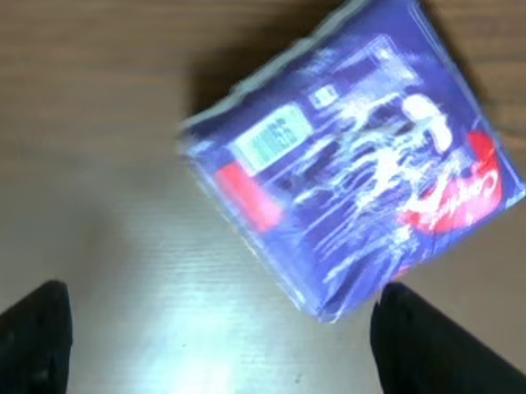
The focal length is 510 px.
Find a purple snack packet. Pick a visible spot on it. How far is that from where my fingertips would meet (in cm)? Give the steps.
Where the fingertips would meet: at (213, 309), depth ≈ 9.5 cm
Purple snack packet: at (349, 160), depth ≈ 24.8 cm
Forward = object depth − fingertip depth = 24.8 − 9.5 = 15.3 cm
Right of the fingertips ≈ 6.4 cm
Down from the fingertips ≈ -1.8 cm
Straight-line distance = √(forward² + right² + down²) = √(15.3² + 6.4² + (-1.8)²) = 16.7 cm
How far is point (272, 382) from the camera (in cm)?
33.8
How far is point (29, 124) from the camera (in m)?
0.300
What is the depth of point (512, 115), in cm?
30.6
